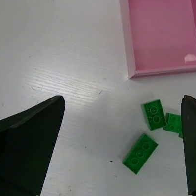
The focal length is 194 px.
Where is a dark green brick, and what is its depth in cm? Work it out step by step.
Location: (140, 153)
Opposite edges: (128, 168), (150, 138)
Size in the image = sqrt((150 - 128)**2 + (168 - 138)**2) = 37 px
True size ~ 6.3 cm
Depth = focal length * true size / size in the image = 194 * 6.3 / 37 = 33.0 cm
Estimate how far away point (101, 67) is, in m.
0.352
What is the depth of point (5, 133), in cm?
8.0
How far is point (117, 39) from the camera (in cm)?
36.2
